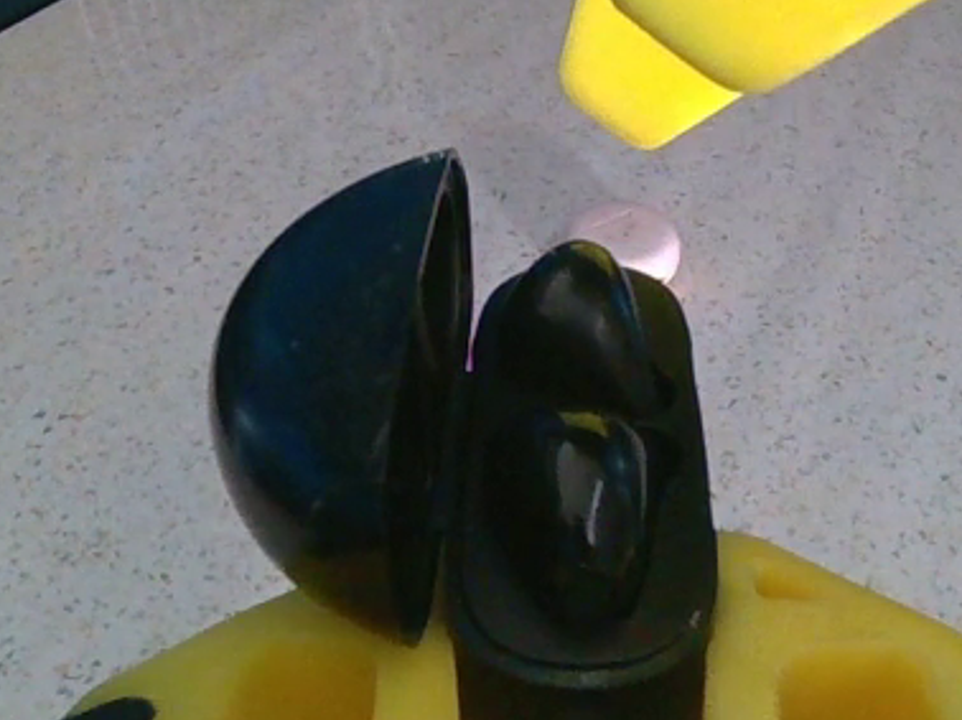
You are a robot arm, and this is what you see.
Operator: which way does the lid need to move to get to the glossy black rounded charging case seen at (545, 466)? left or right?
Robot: right
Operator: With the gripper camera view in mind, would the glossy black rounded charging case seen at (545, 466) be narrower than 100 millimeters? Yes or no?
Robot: yes
